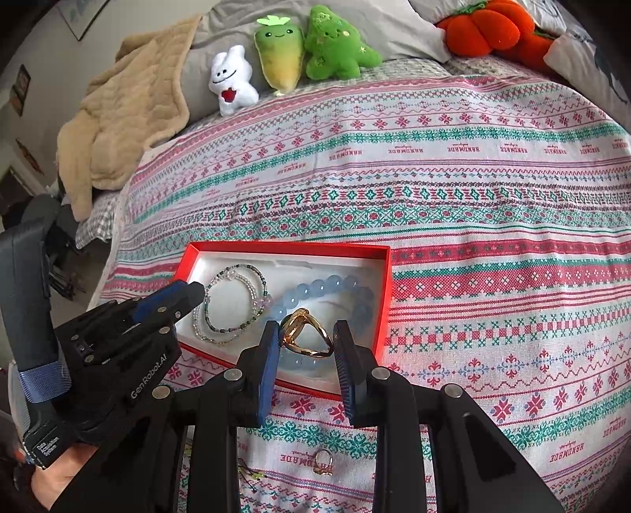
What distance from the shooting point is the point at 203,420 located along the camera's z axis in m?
0.053

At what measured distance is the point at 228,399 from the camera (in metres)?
0.064

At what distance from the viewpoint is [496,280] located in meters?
0.147

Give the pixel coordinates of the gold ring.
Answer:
(305, 336)

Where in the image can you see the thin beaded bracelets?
(233, 311)

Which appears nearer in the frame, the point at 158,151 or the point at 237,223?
the point at 237,223

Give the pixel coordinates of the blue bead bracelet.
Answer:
[335, 285]

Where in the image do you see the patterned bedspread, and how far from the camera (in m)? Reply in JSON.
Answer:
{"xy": [492, 236], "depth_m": 0.159}

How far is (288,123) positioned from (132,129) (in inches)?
27.26

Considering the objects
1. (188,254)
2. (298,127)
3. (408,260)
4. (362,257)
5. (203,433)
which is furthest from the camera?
(298,127)

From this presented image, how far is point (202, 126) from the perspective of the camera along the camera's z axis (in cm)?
54.9

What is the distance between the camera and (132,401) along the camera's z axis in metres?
0.074

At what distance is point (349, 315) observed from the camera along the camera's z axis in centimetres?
14.8

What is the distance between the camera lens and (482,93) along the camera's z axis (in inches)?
8.39

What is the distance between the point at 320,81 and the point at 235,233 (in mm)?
425

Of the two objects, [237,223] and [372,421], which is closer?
[372,421]

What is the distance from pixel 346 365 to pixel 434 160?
240mm

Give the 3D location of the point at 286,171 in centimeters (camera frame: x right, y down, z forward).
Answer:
(-2.9, -12.2, 29.2)

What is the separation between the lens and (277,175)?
0.972 feet

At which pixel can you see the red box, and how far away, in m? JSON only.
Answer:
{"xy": [384, 299], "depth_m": 0.128}

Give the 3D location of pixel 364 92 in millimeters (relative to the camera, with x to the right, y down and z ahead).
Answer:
(80, -250, 277)

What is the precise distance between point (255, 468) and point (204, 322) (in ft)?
0.429
